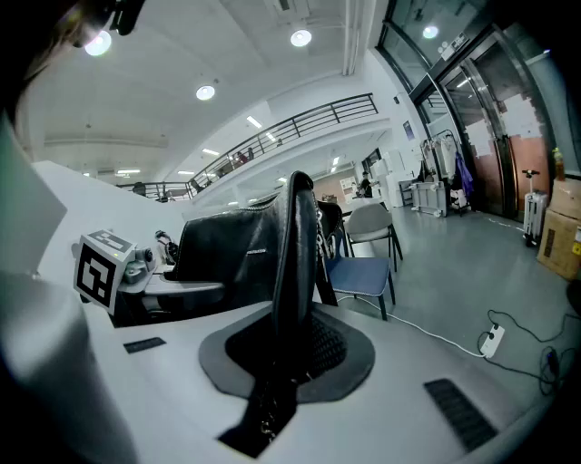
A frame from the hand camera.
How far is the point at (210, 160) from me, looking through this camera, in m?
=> 5.72
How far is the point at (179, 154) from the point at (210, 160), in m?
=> 1.62
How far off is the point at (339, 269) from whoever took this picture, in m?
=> 0.95
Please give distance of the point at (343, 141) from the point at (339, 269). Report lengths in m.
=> 4.10
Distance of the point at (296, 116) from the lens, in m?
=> 3.31
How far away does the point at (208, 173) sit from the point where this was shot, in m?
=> 4.74
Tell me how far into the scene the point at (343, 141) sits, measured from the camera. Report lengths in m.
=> 3.49
